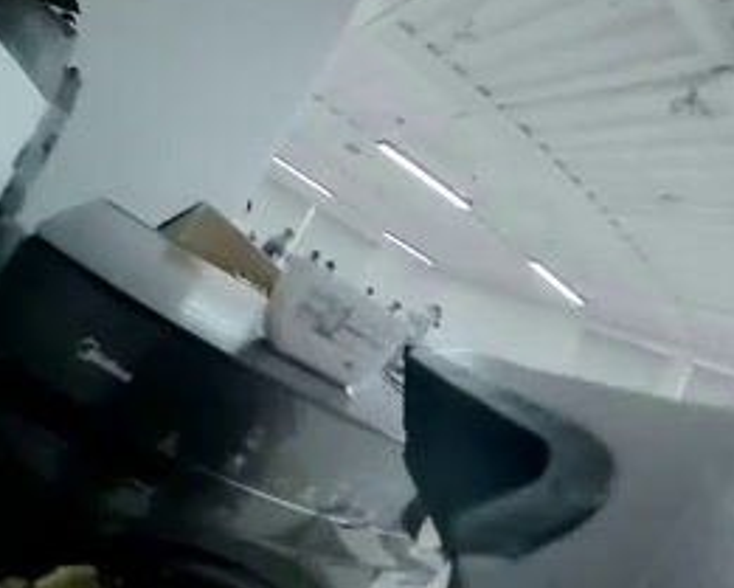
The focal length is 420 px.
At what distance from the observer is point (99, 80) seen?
1.18 m

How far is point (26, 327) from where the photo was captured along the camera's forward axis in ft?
0.80

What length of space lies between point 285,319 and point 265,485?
0.524 ft

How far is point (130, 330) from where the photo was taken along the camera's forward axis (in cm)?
27.9

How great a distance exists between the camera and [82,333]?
0.26 metres

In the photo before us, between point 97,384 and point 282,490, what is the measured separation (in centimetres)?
18.2

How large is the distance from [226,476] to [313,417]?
8.3 centimetres

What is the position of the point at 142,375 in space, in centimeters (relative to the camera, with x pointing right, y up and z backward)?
(-15.5, -6.8, -28.9)

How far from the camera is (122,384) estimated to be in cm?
28.3

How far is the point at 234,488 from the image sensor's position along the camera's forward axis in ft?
1.14

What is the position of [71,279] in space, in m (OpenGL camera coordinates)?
(-0.200, -0.001, -0.253)

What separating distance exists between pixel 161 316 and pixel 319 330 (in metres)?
0.20

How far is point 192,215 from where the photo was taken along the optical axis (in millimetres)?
1136

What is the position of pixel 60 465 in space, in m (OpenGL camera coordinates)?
(-0.213, -0.150, -0.276)

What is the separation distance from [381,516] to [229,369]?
0.761ft

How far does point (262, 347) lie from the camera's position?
41.6cm

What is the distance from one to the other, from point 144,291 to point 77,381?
3.54 inches

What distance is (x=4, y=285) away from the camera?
0.23 m

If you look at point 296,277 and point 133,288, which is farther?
point 296,277

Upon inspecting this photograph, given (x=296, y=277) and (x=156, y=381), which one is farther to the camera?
(x=296, y=277)
